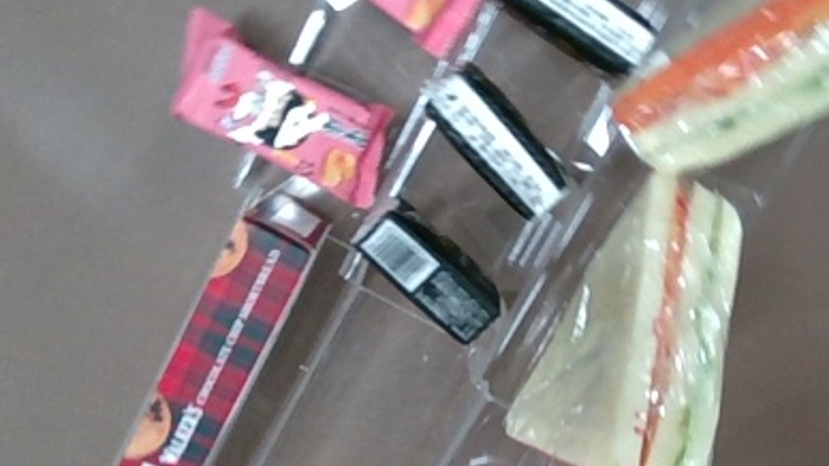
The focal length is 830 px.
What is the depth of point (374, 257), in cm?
38.0
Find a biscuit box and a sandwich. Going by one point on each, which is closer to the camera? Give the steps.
Biscuit box: at (257, 278), depth ~ 41.2 cm
Sandwich: at (618, 400), depth ~ 30.6 cm
Depths: 30.6 < 41.2
Closer: sandwich
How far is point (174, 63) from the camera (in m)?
0.484
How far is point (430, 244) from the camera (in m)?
0.384
